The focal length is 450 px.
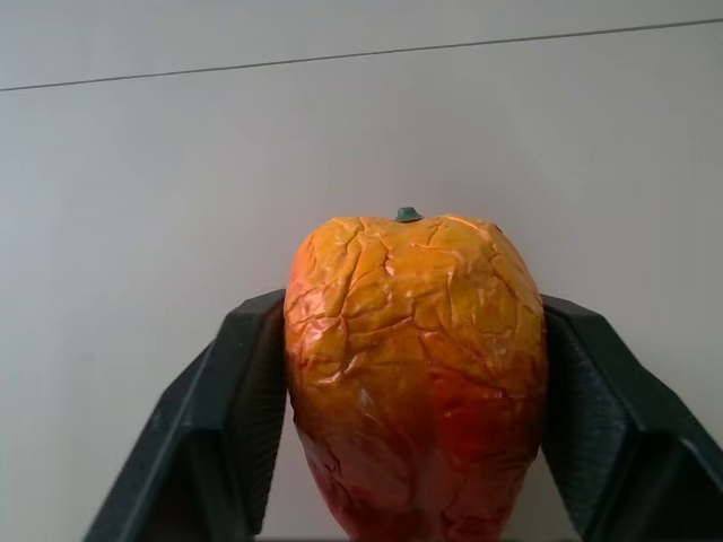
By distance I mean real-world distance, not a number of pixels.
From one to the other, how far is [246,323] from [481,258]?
42mm

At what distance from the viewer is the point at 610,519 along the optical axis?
0.06 metres

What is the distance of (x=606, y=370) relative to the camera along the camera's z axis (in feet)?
0.21

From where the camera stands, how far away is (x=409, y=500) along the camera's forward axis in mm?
72

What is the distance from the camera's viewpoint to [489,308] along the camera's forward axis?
70 mm

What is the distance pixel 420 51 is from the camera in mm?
168

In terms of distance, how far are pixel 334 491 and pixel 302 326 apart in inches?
1.17

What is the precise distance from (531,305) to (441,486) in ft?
0.11

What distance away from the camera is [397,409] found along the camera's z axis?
0.217ft

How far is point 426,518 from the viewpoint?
74 millimetres

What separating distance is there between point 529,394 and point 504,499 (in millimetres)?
20

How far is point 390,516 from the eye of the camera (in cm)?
7.5

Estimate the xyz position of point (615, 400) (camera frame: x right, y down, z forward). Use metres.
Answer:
(0.034, 0.017, 0.060)

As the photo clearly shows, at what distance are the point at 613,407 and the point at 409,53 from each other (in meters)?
0.15

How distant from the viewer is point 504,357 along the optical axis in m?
0.07

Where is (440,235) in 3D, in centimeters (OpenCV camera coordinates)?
(1.4, -0.7, 7.8)

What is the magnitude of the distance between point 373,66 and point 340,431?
0.459 ft

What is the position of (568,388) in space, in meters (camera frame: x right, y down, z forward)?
(0.033, 0.019, 0.071)
